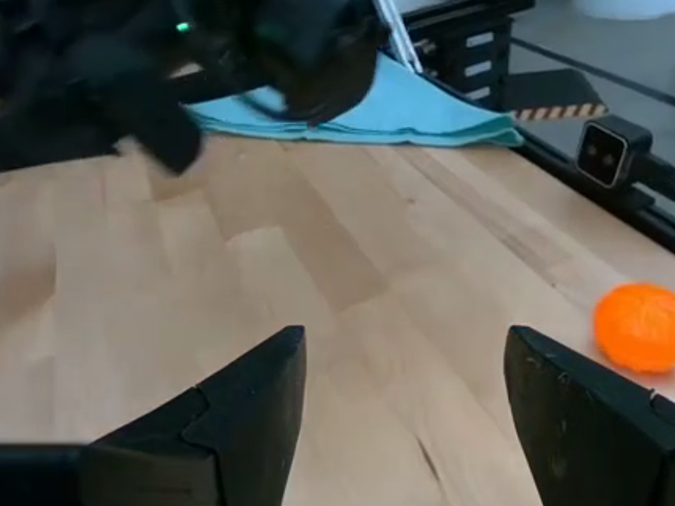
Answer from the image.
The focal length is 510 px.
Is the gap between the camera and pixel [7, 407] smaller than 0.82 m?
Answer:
Yes
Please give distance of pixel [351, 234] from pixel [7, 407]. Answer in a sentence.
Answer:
Between pixel [351, 234] and pixel [7, 407], the distance is 0.267 m.
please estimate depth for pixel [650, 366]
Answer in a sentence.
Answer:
From where the picture was taken, pixel [650, 366] is about 0.272 m away.
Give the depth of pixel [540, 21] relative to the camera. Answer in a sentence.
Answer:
Measured from the camera, pixel [540, 21] is 3.024 m away.
